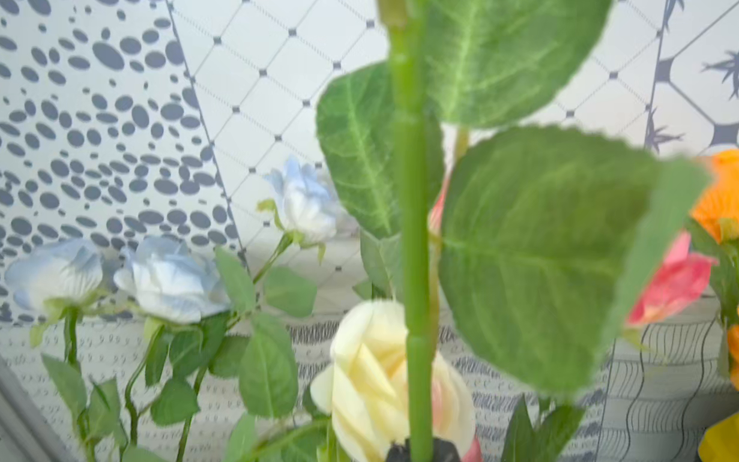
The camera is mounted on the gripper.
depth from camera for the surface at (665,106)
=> 32.8 cm
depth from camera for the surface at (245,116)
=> 40.0 cm
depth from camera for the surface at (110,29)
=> 38.6 cm
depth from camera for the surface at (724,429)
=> 36.9 cm
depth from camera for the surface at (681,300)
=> 17.3 cm
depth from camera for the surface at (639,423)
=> 48.2 cm
